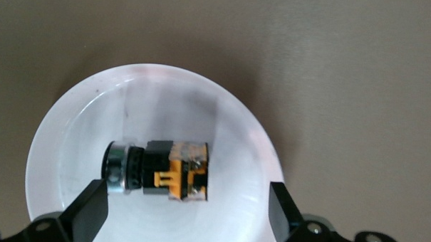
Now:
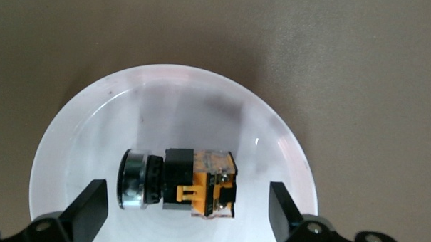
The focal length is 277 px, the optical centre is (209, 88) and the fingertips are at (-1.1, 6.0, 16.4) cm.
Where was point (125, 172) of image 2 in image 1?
[108, 161]
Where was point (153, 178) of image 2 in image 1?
[134, 166]
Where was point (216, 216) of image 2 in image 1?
[191, 199]
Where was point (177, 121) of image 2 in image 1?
[158, 116]
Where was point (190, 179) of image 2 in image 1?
[166, 166]
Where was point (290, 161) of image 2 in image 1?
[261, 150]
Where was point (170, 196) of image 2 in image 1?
[148, 182]
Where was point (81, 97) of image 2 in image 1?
[70, 95]
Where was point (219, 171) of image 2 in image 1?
[192, 158]
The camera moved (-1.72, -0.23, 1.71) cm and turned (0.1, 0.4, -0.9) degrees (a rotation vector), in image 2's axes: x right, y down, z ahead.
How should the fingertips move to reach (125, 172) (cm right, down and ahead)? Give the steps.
Same point in image 1: (108, 161)
Lens distortion: small
With the camera's turn undone = (108, 161) rotated by (-0.1, -0.4, 0.9) degrees = (105, 160)
Parallax in x = 105 - 125 = -20 px
Pixels from centre = 105 - 209 = -104 px
Depth = (focal length * move right - pixels from centre * move ahead) / parallax = (277 * (-1.72) - (-104) * 1.71) / (-20) = (-476.44 - (-177.84)) / (-20) = -298.6 / (-20) = 14.9 cm
Right of the camera = (x - centre x) * depth / focal length = (125 - 209) * 14.9 / 277 = -4.5 cm
Down from the camera = (y - centre y) * depth / focal length = (172 - 88) * 14.9 / 277 = 4.5 cm
From the fingertips = (right, down, depth) - fingertips = (-4.5, 4.5, 14.9) - (-1.1, 6.0, 16.4) = (-3.4, -1.5, -1.5) cm
If I closed now, would that point be between the fingertips? maybe
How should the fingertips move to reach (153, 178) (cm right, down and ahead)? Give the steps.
Same point in image 1: (134, 166)
Lens distortion: small
With the camera's turn undone = (134, 166) rotated by (-0.1, -0.4, 0.9) degrees = (131, 165)
Parallax in x = 131 - 153 = -22 px
Pixels from centre = 131 - 209 = -78 px
Depth = (focal length * move right - pixels from centre * move ahead) / parallax = (277 * (-1.72) - (-78) * 1.71) / (-22) = (-476.44 - (-133.38)) / (-22) = -343.06 / (-22) = 15.6 cm
Right of the camera = (x - centre x) * depth / focal length = (153 - 209) * 15.6 / 277 = -3.2 cm
Down from the camera = (y - centre y) * depth / focal length = (178 - 88) * 15.6 / 277 = 5.1 cm
From the fingertips = (right, down, depth) - fingertips = (-3.2, 5.1, 15.6) - (-1.1, 6.0, 16.4) = (-2.1, -0.9, -0.8) cm
If I closed now, would that point be between the fingertips? maybe
